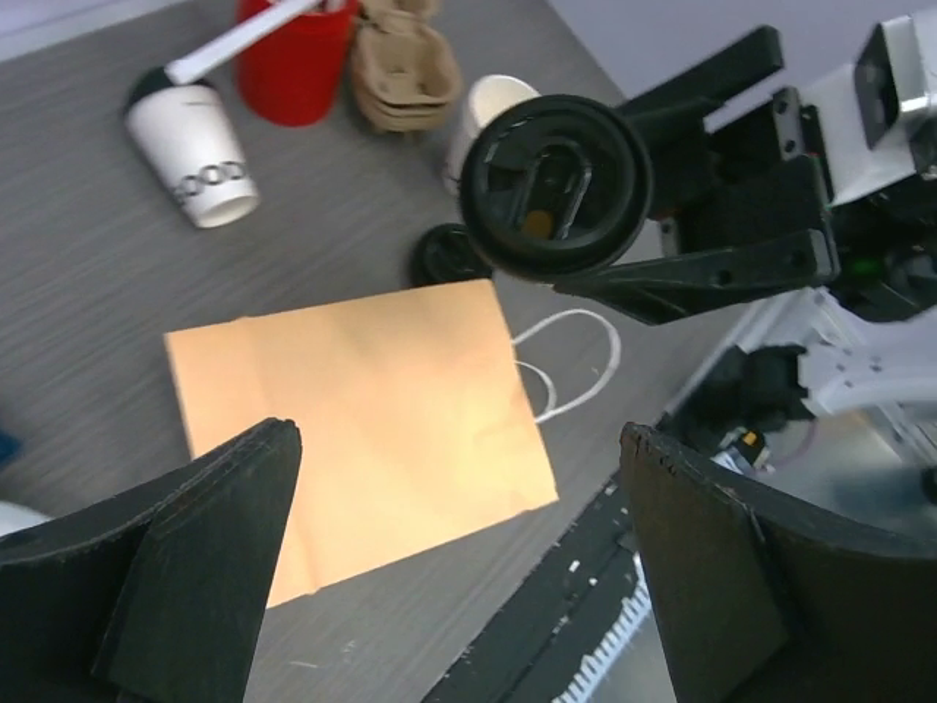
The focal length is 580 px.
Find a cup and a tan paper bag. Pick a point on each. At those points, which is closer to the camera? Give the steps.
Cup: pixel (492, 94), depth ≈ 59.1 cm
Tan paper bag: pixel (398, 384), depth ≈ 47.3 cm
Depths: 47.3 < 59.1
Closer: tan paper bag
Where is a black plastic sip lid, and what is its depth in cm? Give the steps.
Location: (558, 182)
Edges: (462, 216), (649, 157)
Apparent span = sqrt((649 - 462)^2 + (216 - 157)^2) = 196 px
Real span ≈ 8.8 cm
Distance = focal length * real span / apparent span = 580 * 8.8 / 196 = 26.0 cm
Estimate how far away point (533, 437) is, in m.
0.505
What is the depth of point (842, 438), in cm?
80.7
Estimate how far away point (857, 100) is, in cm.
25.7
